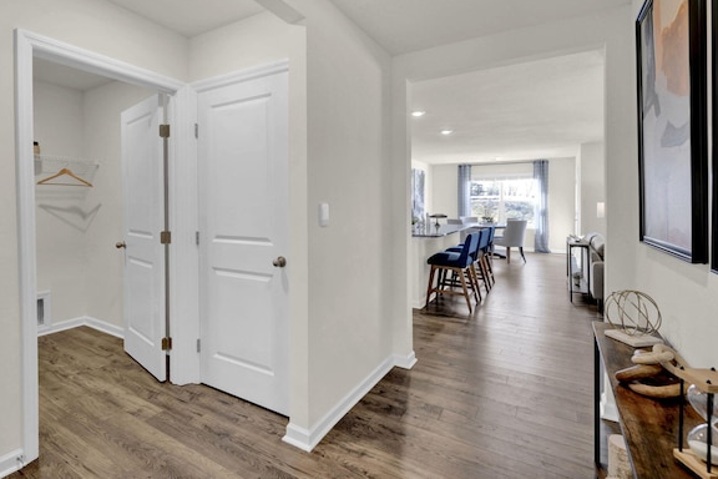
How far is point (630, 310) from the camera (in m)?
1.935
